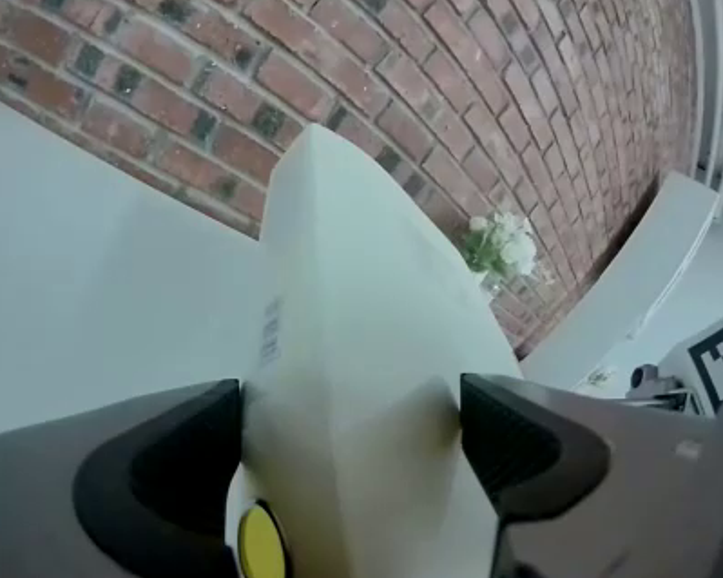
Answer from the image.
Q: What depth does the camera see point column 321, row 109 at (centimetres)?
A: 33.6 cm.
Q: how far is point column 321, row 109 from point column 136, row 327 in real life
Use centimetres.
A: 35.0 cm.
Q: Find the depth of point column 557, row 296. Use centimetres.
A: 104.4 cm.
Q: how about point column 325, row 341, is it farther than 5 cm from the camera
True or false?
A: True.
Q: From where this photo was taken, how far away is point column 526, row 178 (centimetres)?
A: 55.5 cm.
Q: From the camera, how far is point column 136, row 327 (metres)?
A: 0.198 m.
